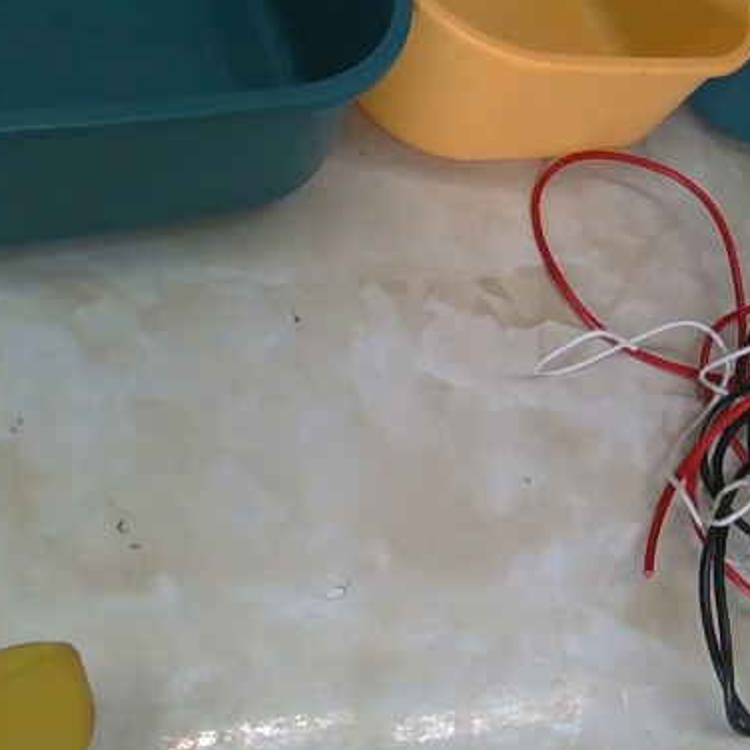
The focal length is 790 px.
1. To remove the part of the orange plastic tray at <563, 30> from the shot by discarding one half, right or left, which half goes?
Right.
2. Which side of the orange plastic tray at <563, 30> do I nudge, left or right, so it ends up farther from the middle of the image?
Left.
